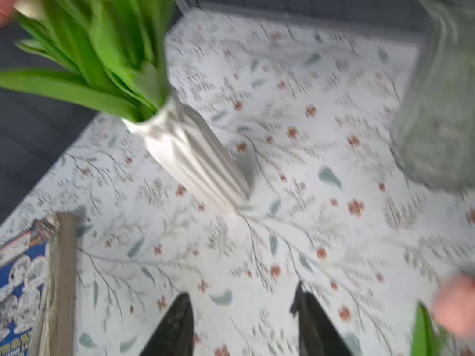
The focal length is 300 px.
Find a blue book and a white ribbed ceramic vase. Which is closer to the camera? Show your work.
Blue book: at (25, 337), depth: about 35.5 cm
White ribbed ceramic vase: at (180, 141), depth: about 26.0 cm
Depths: 26.0 < 35.5
Closer to the camera: white ribbed ceramic vase
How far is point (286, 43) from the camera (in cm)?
50.9
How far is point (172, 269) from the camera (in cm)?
36.7
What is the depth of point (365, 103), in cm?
39.2
